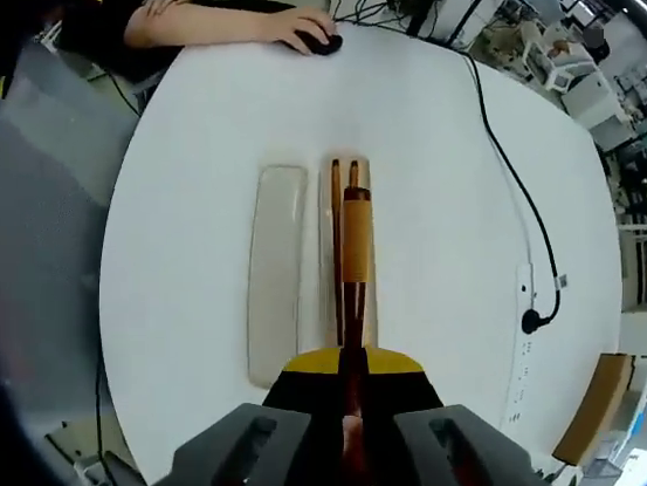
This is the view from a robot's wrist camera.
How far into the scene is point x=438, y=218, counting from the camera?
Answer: Around 10.8 inches
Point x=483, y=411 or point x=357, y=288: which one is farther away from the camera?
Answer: Point x=483, y=411
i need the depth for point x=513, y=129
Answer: Around 12.8 inches
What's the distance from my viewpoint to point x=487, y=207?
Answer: Around 11.2 inches
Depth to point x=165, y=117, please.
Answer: Around 10.6 inches
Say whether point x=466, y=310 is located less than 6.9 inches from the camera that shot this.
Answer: No
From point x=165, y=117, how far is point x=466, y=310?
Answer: Around 19.0 inches
